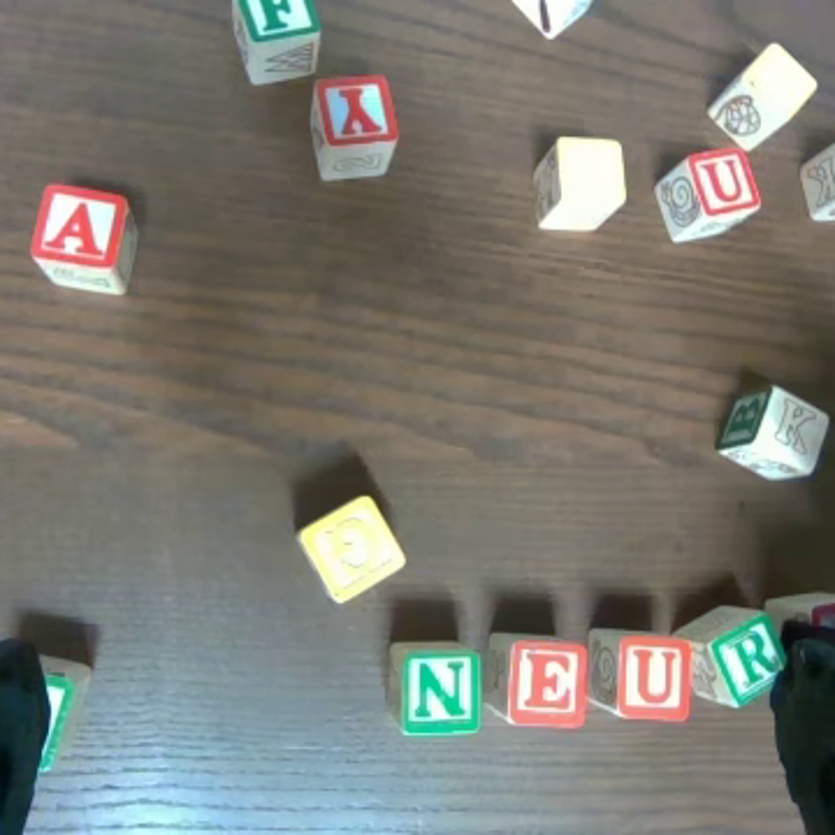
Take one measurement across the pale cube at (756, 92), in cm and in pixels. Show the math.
Actual size ~ 3.1 cm
Edge pixels: (740, 76), (786, 122)
Apparent size = sqrt((786 - 740)**2 + (122 - 76)**2) = 65 px
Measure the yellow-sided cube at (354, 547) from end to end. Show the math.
Actual size ~ 3.1 cm
Edge pixels: (315, 570), (388, 529)
Apparent size = sqrt((388 - 315)**2 + (570 - 529)**2) = 84 px
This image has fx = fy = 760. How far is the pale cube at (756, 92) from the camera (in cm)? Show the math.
Depth = focal length * actual size / apparent size = 760 * 3.1 / 65 = 36.2 cm
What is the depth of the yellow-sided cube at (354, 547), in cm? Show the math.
Depth = focal length * actual size / apparent size = 760 * 3.1 / 84 = 28.0 cm
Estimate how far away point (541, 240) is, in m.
0.347
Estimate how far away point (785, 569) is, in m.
0.345
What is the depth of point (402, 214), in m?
0.336
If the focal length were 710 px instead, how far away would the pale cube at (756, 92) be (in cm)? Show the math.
Depth = focal length * actual size / apparent size = 710 * 3.1 / 65 = 33.9 cm
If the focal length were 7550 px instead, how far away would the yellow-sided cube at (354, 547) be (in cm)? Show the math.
Depth = focal length * actual size / apparent size = 7550 * 3.1 / 84 = 278.6 cm
